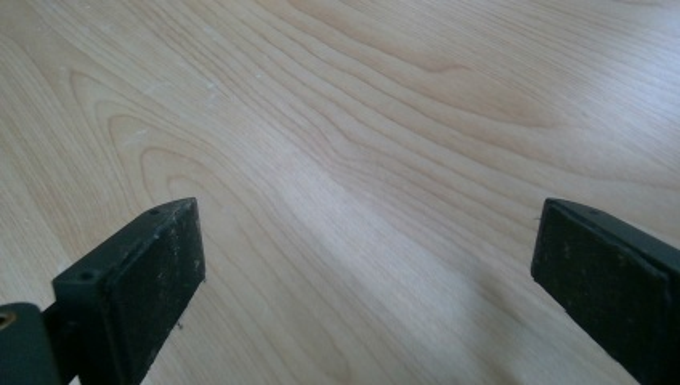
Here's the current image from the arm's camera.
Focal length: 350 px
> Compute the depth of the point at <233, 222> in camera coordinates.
~13.3 centimeters
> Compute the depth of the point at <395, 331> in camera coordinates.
~10.9 centimeters
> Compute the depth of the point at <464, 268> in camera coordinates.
~11.7 centimeters
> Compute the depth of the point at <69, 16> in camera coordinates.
~20.9 centimeters
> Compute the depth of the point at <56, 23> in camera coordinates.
~20.7 centimeters
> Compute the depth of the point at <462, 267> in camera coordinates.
~11.7 centimeters
